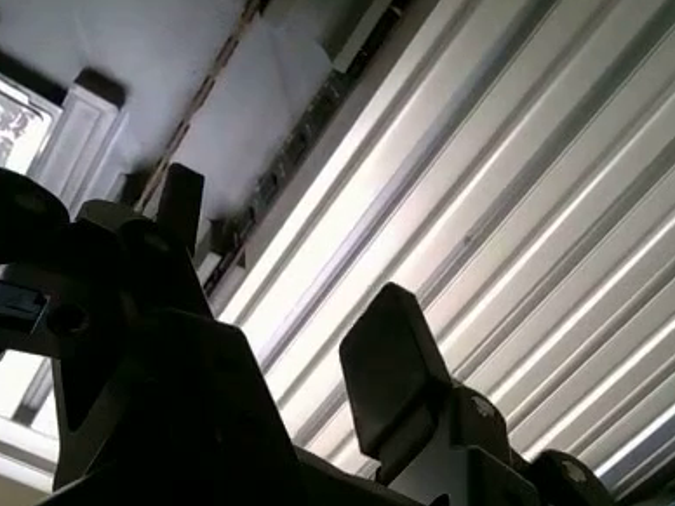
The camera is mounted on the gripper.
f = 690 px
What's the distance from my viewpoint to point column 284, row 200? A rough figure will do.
0.26 metres.
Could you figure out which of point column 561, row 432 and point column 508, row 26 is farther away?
Point column 561, row 432.
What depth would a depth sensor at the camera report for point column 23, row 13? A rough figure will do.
0.21 metres.
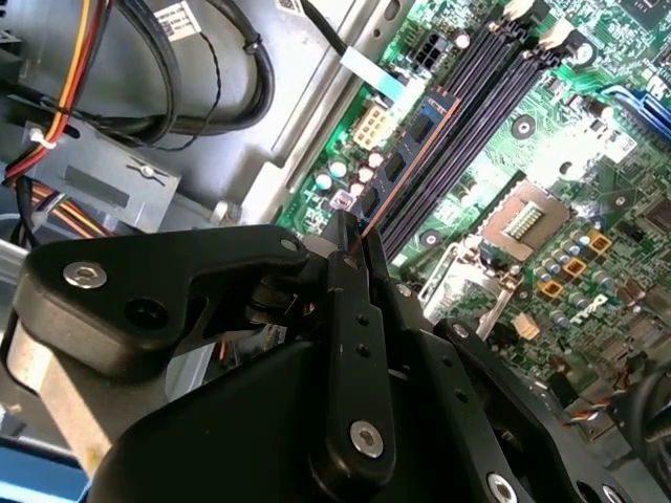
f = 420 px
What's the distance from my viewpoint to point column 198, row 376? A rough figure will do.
0.20 metres.
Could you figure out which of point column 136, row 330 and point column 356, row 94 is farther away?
Point column 356, row 94.
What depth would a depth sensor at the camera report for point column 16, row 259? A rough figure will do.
0.14 metres.
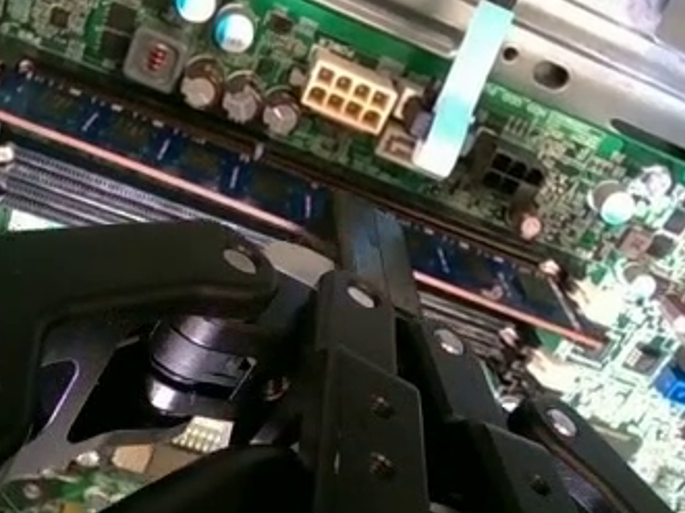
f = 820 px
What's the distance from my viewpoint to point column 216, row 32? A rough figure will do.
0.17 metres.
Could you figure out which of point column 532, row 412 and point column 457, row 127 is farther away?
Point column 457, row 127.
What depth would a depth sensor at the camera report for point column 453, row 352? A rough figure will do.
0.12 metres.
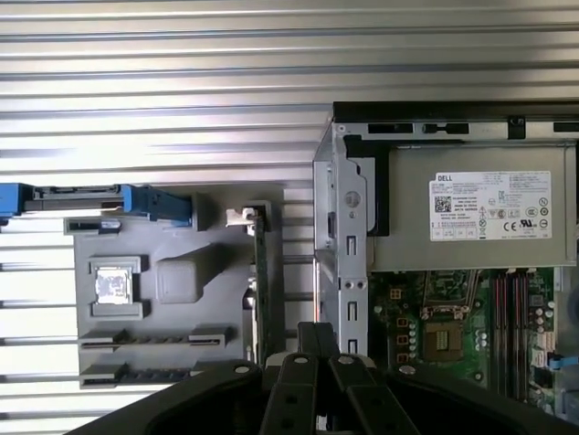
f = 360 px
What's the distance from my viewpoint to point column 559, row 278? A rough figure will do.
0.37 metres.
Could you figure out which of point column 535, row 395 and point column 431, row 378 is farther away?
Point column 535, row 395.
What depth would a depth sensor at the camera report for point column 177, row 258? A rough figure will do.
0.24 metres.
